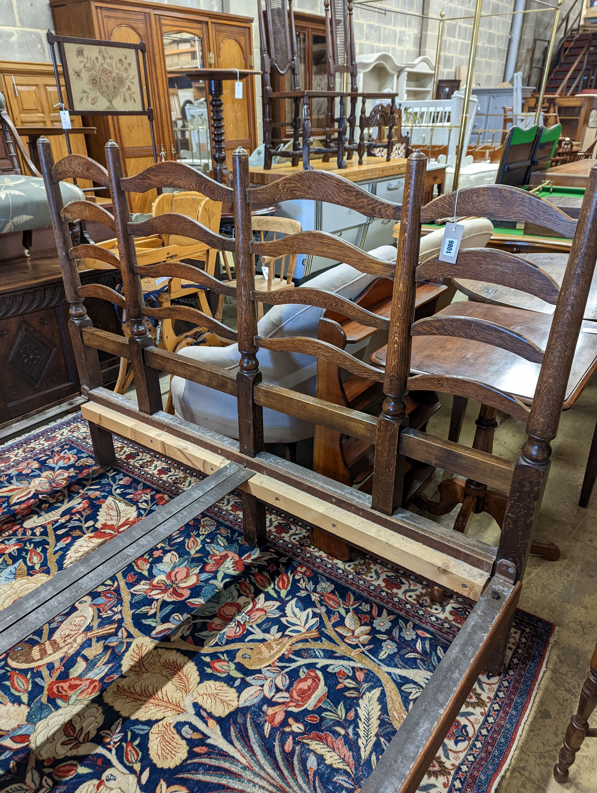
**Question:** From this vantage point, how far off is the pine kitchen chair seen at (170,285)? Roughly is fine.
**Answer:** around 3.0 m

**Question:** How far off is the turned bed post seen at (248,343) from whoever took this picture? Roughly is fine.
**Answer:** around 1.8 m

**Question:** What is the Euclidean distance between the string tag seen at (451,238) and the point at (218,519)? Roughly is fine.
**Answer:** around 1.2 m

